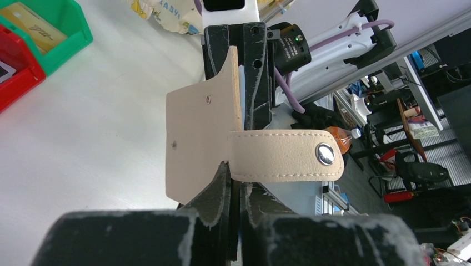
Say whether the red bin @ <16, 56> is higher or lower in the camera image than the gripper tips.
Higher.

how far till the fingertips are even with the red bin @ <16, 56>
Around 22.5 cm.

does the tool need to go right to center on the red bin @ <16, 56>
No.

